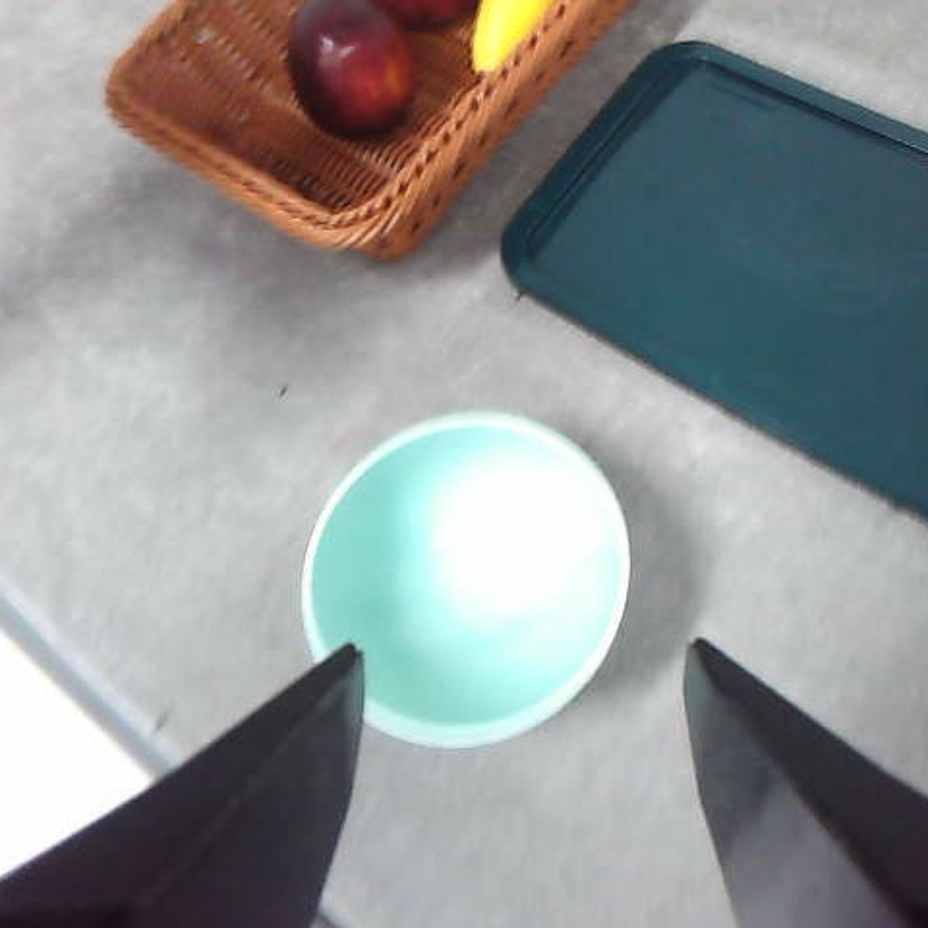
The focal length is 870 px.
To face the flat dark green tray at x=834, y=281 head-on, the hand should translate 13.7 centimetres right and 0.7 centimetres up.
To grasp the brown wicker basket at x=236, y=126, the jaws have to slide left.
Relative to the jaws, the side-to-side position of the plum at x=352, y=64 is 8.0 centimetres left.
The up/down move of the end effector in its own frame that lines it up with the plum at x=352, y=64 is 9.8 centimetres up.
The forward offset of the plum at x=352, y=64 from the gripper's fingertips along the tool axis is 35.5 centimetres.
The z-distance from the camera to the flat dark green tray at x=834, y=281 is 38.3 centimetres.
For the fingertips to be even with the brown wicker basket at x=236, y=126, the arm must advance 40.8 centimetres.
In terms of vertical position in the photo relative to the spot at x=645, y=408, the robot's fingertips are further down.
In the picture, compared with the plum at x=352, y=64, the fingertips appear lower.
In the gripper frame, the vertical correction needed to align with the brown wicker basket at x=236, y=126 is 7.0 centimetres up.
